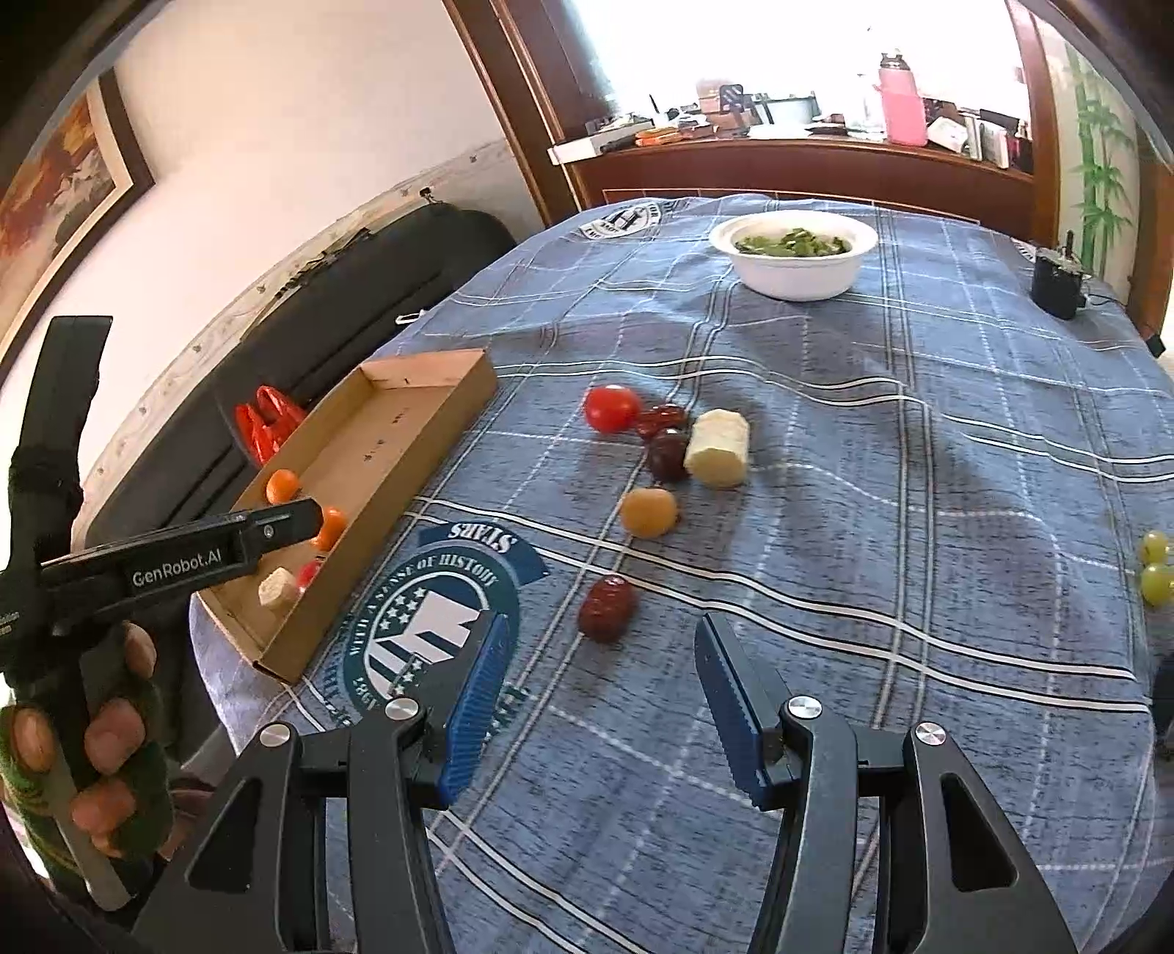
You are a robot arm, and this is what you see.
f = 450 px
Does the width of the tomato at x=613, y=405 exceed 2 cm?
Yes
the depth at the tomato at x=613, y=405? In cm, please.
I'd say 27.5 cm.
